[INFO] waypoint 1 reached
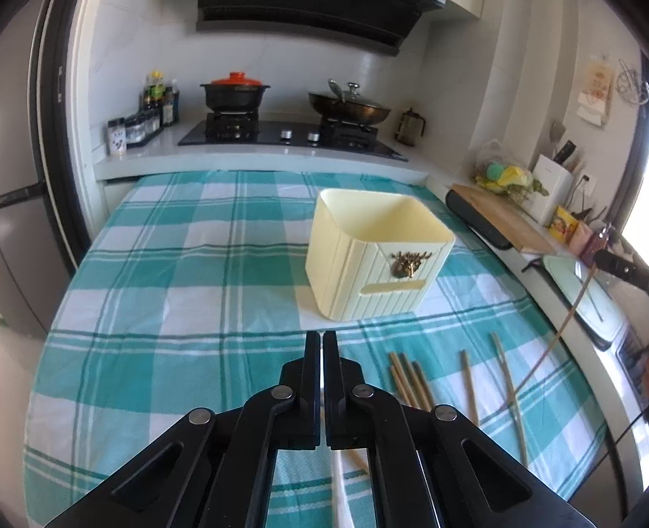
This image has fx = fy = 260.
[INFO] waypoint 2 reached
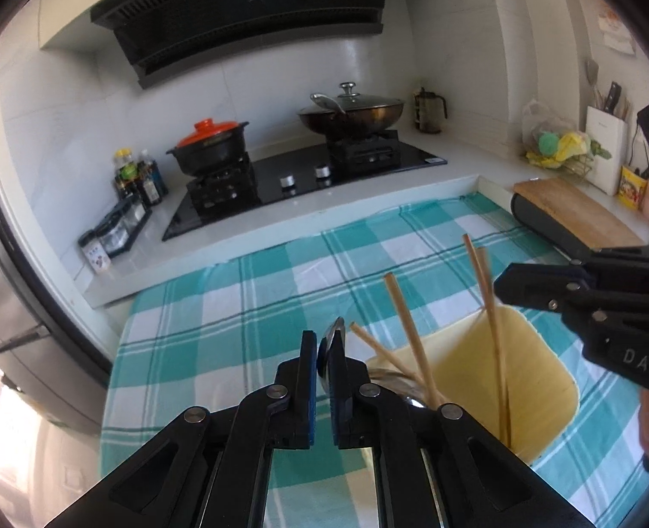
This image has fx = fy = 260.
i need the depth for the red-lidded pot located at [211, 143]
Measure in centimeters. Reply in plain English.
I'd estimate 58.5 cm.
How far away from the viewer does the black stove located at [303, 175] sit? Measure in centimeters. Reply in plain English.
The depth is 67.3 cm.
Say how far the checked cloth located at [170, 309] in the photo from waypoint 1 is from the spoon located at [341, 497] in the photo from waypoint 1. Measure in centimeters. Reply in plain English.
29.0 cm or so.
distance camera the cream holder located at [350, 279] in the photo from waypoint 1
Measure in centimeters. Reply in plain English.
29.0 cm from the camera.
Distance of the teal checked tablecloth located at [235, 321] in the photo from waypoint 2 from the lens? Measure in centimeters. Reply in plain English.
39.6 cm or so.
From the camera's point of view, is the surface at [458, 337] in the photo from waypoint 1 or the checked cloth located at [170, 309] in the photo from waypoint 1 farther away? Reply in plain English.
The surface at [458, 337] in the photo from waypoint 1 is deeper.
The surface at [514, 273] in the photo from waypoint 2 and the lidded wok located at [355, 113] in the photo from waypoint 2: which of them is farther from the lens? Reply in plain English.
Farther: the lidded wok located at [355, 113] in the photo from waypoint 2
